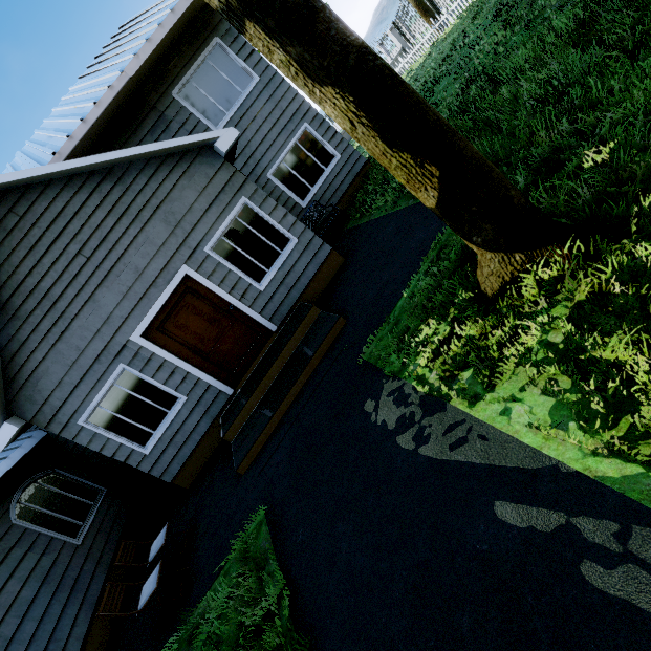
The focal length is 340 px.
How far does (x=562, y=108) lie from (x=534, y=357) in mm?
3436

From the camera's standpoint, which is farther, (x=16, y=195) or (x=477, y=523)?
(x=16, y=195)

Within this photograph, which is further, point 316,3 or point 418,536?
point 418,536

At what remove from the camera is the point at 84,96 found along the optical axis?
919 centimetres

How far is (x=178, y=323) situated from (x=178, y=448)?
8.46 feet

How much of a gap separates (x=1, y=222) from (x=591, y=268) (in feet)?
26.5

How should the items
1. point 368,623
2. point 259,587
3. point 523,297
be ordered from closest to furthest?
point 368,623 < point 523,297 < point 259,587

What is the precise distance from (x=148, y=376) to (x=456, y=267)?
5.90 m

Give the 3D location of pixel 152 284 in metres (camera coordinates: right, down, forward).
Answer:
(-3.30, -0.78, 6.40)

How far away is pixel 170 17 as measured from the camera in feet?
26.0

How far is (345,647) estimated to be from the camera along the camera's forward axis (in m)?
2.40

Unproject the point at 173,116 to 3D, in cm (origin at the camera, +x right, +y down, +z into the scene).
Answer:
(-396, -545, 874)

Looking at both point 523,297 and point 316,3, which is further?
point 523,297

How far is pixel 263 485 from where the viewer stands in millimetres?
4630

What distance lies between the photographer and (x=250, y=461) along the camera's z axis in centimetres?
542

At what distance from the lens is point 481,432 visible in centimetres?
252

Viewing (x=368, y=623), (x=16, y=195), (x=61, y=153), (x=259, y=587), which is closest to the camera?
(x=368, y=623)

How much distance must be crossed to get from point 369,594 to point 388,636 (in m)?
0.29

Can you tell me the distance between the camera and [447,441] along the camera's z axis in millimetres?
2698

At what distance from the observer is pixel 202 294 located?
674 centimetres

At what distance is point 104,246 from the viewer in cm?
608

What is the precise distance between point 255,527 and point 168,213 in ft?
18.1

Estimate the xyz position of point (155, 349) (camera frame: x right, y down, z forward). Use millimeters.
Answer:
(-3302, 468, 6536)
